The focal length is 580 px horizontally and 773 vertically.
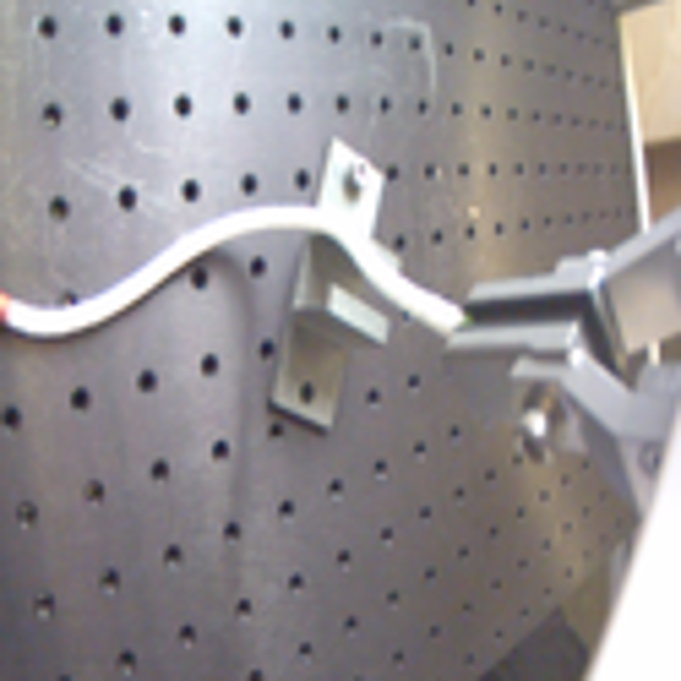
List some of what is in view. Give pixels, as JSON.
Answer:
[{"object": "fixture", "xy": [324, 302]}]

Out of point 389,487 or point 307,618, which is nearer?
point 307,618

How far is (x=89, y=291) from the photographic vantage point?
0.594ft

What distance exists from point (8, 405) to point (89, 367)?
1.18 inches

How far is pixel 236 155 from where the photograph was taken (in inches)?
8.40

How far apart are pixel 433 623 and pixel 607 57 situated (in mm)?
335

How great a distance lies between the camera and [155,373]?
0.643 feet

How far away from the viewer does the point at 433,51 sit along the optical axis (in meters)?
0.276

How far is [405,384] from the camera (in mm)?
264

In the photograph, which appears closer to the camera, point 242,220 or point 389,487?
point 242,220

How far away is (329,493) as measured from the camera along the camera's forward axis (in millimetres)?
239

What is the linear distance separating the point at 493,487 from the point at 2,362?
243mm

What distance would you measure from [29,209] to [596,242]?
0.345 metres

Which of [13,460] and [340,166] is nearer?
[13,460]

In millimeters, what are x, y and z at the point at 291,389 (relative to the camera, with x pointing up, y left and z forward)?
(-14, 19, 223)

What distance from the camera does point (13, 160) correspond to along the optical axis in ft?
0.540

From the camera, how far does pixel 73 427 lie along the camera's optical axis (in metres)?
0.178

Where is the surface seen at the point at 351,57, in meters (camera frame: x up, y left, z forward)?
(0.096, -0.005, 0.246)
